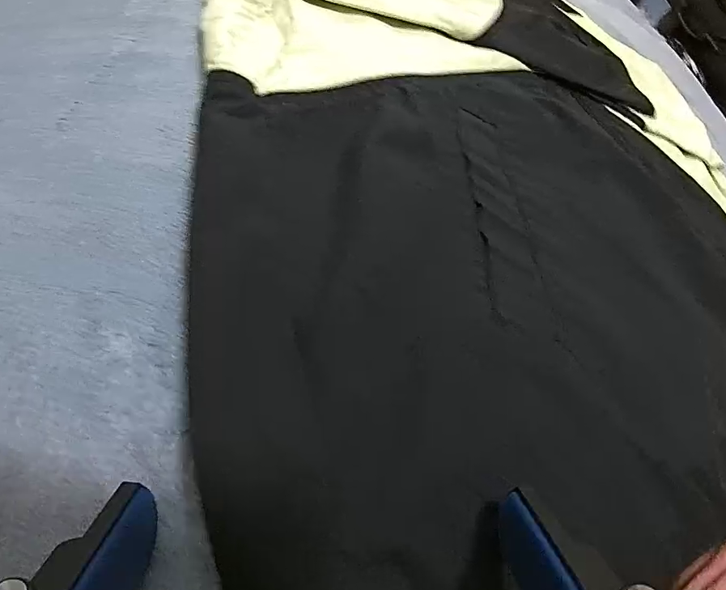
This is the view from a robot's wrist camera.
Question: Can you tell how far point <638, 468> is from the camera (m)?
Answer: 0.152 metres

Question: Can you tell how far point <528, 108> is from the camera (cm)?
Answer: 28.4 centimetres

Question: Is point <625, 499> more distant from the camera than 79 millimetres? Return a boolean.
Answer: true

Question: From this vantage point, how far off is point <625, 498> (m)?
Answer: 0.143 metres

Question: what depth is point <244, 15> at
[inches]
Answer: 8.6 inches

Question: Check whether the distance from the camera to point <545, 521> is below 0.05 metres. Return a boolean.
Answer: false

